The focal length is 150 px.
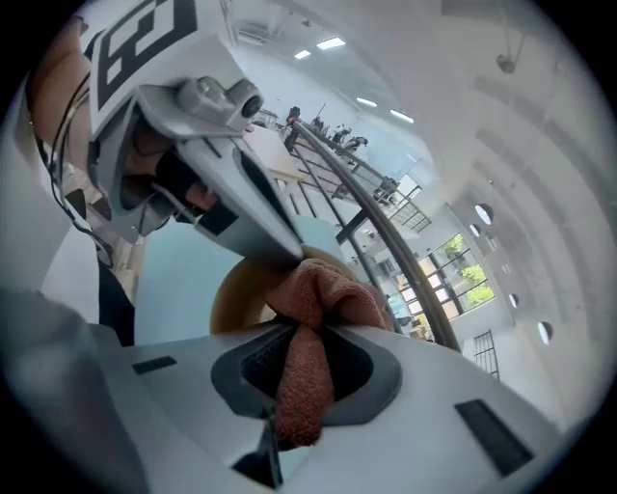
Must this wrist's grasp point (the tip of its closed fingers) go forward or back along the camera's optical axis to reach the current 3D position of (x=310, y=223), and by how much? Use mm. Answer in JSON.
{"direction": "forward", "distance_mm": 649}

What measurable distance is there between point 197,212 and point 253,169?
2.29 inches

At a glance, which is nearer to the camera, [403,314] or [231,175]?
[231,175]

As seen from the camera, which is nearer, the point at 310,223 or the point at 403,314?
the point at 310,223

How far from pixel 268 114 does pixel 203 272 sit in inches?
155.72

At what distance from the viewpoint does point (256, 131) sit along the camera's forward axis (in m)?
1.295

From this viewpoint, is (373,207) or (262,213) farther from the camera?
(373,207)

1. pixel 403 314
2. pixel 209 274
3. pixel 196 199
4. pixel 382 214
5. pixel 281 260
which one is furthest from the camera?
pixel 403 314

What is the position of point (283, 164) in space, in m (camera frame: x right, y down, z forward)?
(-0.209, -0.658, 1.062)

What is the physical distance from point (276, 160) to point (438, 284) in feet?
26.735

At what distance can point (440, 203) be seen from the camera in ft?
15.333

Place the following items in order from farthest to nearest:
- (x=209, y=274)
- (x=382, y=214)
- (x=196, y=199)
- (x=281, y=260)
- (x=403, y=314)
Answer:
1. (x=403, y=314)
2. (x=382, y=214)
3. (x=209, y=274)
4. (x=281, y=260)
5. (x=196, y=199)

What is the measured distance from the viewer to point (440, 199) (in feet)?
14.510

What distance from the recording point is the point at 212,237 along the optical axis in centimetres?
7.3

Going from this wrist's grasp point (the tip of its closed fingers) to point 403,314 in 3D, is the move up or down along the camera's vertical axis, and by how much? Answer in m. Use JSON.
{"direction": "down", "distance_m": 3.023}

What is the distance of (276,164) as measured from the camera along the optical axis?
0.995 meters

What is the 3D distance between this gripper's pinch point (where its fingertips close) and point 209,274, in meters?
0.390

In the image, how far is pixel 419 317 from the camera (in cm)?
533.3

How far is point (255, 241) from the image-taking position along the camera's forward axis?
0.083 m

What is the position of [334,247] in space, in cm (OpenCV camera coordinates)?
(12.3, 0.3, 74.1)

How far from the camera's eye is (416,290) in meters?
0.513

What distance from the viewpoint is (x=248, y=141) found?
103.7 cm

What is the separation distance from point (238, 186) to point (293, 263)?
2.54 inches

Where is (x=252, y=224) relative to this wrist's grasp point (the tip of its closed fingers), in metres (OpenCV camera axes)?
(-0.024, -0.065, -0.033)

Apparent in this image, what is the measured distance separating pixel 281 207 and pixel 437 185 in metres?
5.974

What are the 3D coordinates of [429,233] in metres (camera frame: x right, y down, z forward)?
(5.627, -0.653, 5.714)

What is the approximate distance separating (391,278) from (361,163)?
6.829 m
